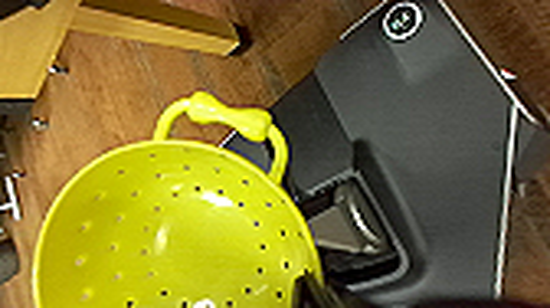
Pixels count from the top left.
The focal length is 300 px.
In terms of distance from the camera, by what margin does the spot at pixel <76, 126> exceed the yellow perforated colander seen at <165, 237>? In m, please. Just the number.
1.901
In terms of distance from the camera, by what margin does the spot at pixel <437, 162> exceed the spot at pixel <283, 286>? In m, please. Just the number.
0.300
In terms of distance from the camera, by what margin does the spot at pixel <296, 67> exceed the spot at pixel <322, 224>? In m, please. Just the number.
0.500
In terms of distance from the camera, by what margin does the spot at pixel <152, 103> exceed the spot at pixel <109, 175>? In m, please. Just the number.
1.313
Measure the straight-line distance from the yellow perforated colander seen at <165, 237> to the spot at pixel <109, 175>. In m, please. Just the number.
0.041
